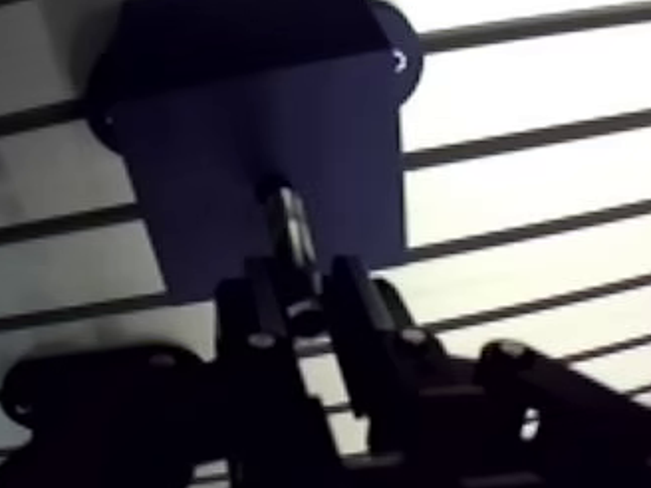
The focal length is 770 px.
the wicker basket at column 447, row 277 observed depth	not in frame
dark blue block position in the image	column 255, row 90
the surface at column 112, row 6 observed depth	237 mm
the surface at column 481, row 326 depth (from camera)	368 mm
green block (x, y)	can't see any green block
